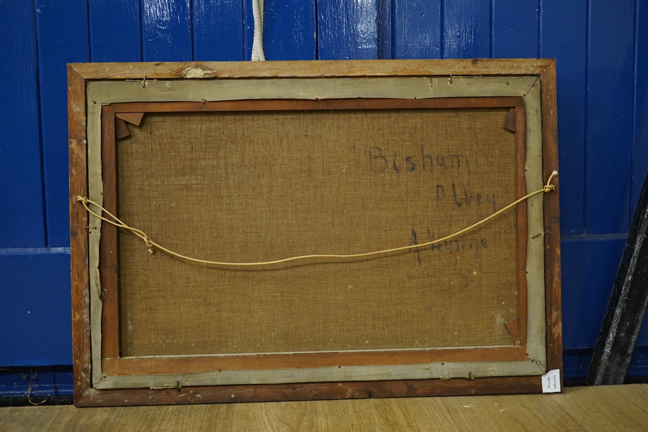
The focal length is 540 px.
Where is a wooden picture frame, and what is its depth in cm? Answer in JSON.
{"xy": [212, 389], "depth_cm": 76.8}
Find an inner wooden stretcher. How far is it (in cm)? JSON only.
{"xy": [304, 214], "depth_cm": 78.5}
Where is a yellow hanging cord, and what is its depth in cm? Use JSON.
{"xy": [293, 258], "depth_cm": 77.7}
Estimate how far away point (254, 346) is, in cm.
78.5
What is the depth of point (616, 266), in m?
0.90
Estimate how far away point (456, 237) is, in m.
0.79
